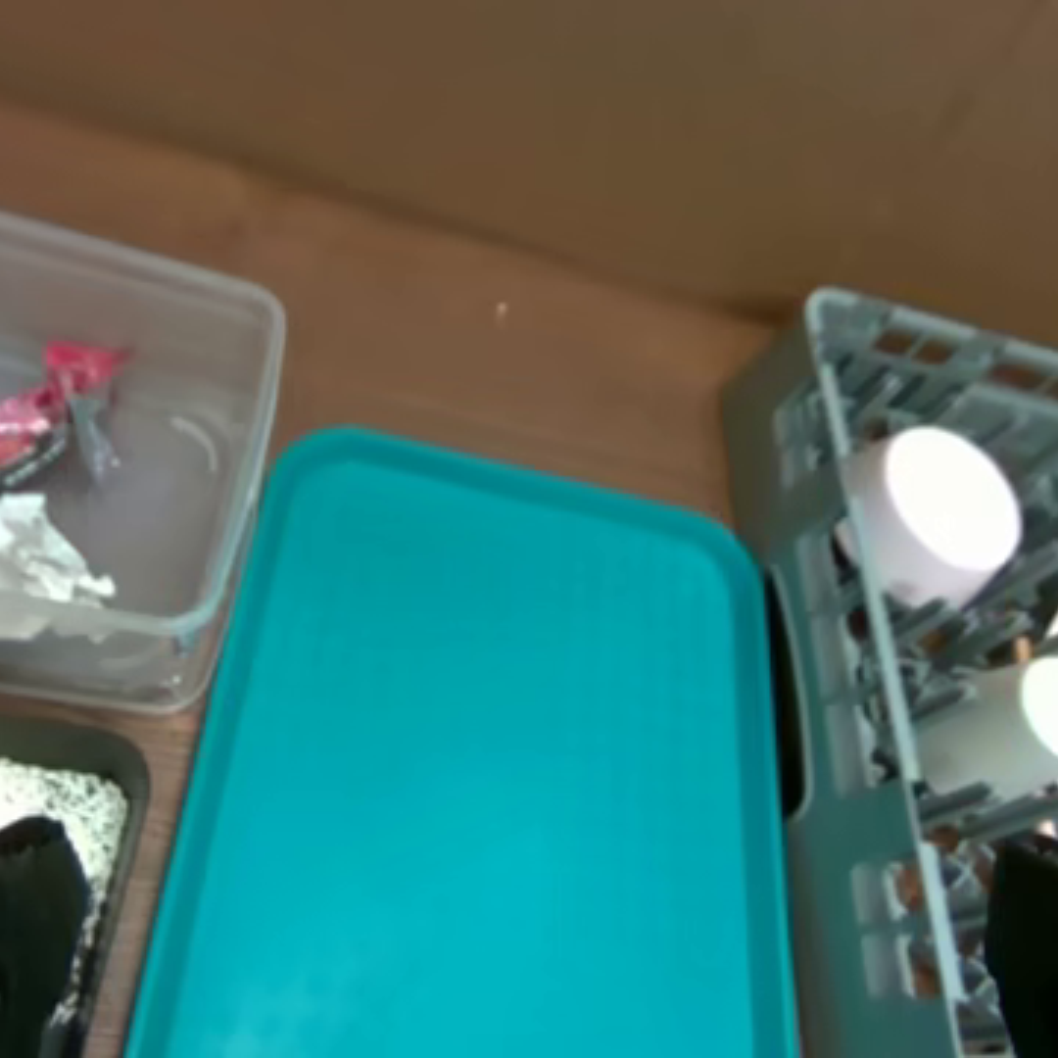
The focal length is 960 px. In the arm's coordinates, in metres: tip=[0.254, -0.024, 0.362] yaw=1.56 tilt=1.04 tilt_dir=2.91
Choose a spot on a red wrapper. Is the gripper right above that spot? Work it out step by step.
Red wrapper: at (1, 442)
Where the gripper would land: (215, 1046)
Offset right in the picture: about -0.145 m
Offset up in the picture: about 0.245 m
Picture right, in the arm's axes = (cos(yaw), sin(yaw)) = (cos(1.56), sin(1.56)) = (0.011, 1.000)
Picture up, in the arm's axes = (-sin(yaw), cos(yaw)) = (-1.000, 0.011)
Move = offset right * picture right + offset up * picture up = -0.145 * (0.011, 1.000) + 0.245 * (-1.000, 0.011) = (-0.247, -0.142) m
New position = tip + move = (0.254, -0.024) + (-0.247, -0.142) = (0.007, -0.166) m
Length of the move = sqrt((-0.247)^2 + (-0.142)^2) = 0.285 m
Lined up (within 0.02 m)? 0.285 >= 0.02, so no
